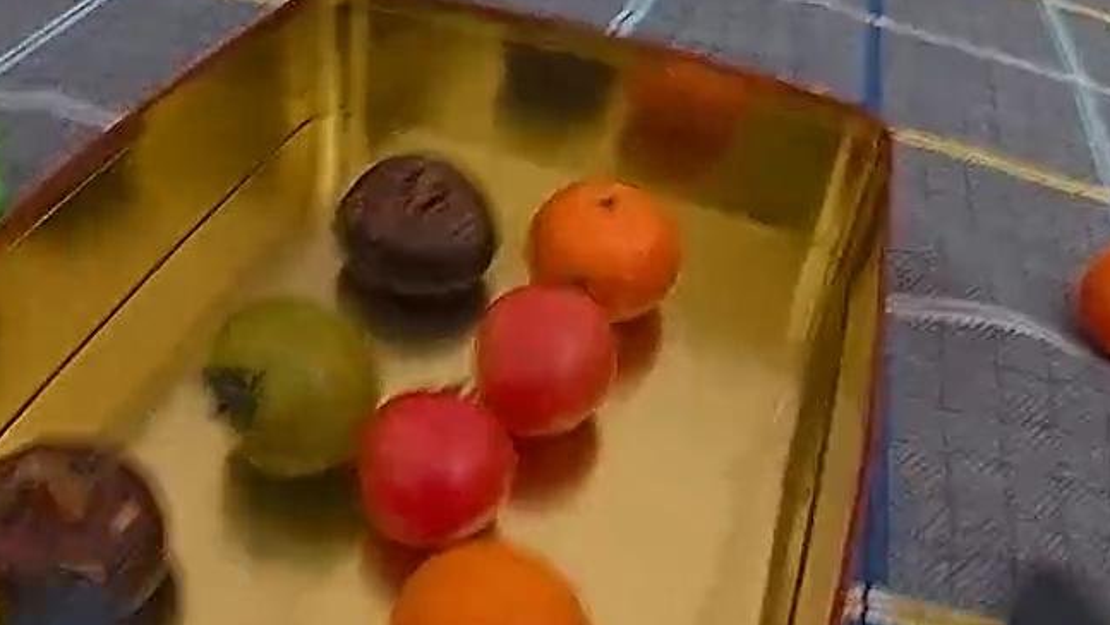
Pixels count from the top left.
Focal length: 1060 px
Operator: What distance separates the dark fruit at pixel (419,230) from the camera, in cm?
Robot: 26.0 centimetres.
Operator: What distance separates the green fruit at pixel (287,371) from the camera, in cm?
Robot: 20.5 centimetres.
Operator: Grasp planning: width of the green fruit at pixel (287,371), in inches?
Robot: About 1.4 inches, judging by the image.
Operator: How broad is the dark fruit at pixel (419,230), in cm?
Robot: It's about 4.0 centimetres across.
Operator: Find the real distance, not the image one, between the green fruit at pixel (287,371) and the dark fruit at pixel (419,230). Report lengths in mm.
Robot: Around 65 millimetres.
